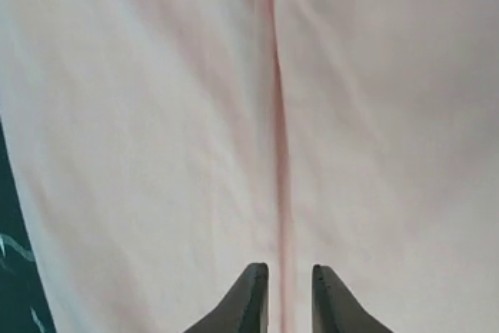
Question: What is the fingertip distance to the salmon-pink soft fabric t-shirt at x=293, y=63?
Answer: 8.3 cm

